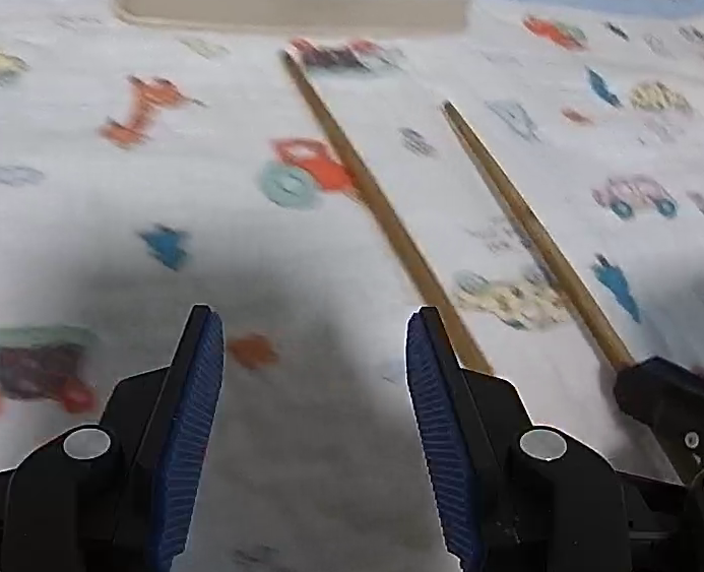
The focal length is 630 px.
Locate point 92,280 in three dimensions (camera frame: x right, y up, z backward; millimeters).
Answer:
(-80, 0, -184)

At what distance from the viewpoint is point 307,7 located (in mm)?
276

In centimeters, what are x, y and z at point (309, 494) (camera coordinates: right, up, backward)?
(-1.1, -5.9, -17.0)

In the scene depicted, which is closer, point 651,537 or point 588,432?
point 651,537

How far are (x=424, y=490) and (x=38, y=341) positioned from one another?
121 millimetres

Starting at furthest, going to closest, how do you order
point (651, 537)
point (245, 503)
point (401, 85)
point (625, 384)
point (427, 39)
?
point (427, 39) > point (401, 85) > point (625, 384) > point (245, 503) > point (651, 537)

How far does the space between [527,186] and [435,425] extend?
0.187 meters

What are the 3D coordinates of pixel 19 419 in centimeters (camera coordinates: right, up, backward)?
(-9.0, -4.1, -15.4)

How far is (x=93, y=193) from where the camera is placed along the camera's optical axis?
0.201 metres

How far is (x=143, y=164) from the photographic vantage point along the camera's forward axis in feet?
0.706

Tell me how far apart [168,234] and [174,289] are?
0.022 m

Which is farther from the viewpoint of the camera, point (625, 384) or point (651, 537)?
point (625, 384)

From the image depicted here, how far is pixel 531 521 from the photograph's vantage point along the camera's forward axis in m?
0.075

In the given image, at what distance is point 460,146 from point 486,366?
0.347 ft

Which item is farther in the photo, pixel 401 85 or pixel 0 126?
pixel 401 85

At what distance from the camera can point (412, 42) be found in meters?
0.304

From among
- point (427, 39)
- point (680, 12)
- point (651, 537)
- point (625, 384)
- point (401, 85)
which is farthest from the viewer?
point (680, 12)

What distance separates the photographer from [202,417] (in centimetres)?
10.2

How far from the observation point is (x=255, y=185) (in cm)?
22.5

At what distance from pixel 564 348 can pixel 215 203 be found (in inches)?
5.37

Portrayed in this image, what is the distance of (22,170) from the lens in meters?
0.197

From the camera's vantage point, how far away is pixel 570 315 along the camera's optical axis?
0.230 metres

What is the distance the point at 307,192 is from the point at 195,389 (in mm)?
141
